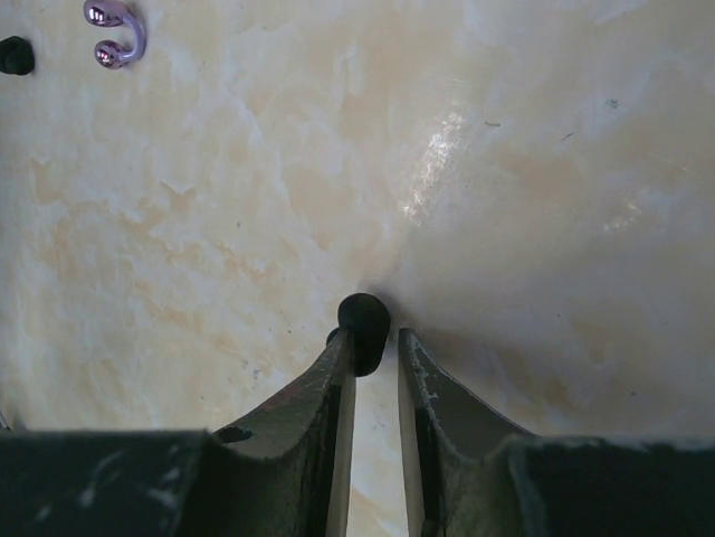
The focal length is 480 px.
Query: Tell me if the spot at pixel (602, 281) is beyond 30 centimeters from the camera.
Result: No.
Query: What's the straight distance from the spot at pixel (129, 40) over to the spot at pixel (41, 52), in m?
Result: 0.101 meters
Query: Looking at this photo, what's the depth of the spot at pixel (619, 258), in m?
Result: It's 0.110 meters away.
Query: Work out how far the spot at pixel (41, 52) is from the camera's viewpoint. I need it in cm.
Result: It's 28.9 centimeters away.
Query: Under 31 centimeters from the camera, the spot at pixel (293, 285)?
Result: Yes.
